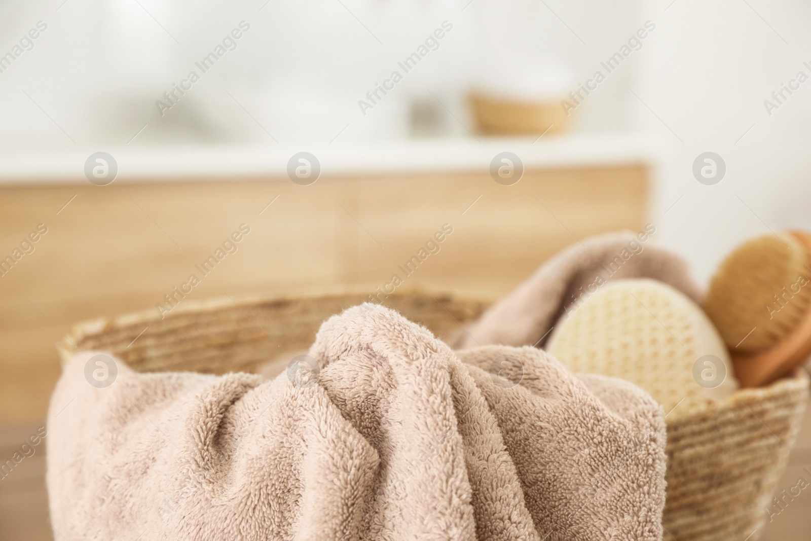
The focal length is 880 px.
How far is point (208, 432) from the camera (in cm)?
42.4
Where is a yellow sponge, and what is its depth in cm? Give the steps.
Location: (646, 340)
Endpoints: (563, 316), (732, 370)
Size in the image = √((732 - 563)² + (370 - 316)²) = 177 px
Actual size ≈ 11.0 cm
Depth = focal length × actual size / size in the image = 880 × 11.0 / 177 = 54.7 cm
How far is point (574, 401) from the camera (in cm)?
42.9
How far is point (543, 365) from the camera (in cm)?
44.4
